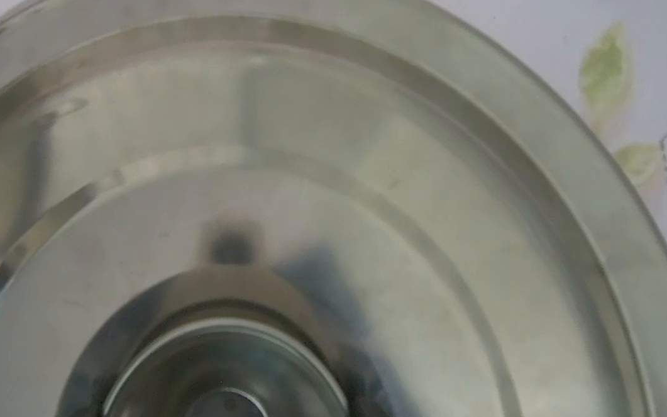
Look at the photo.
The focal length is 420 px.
Q: Find the distance between pixel (650,31) and the camera. (Unit: centimetres) Number only.
A: 17.3
Q: So how far away from us is pixel (664,19) in this picture? (Unit: centimetres) Number only.
A: 17.4
Q: how far apart pixel (581,107) and pixel (665,216)
(Unit: centimetres) Number only.
A: 4.5
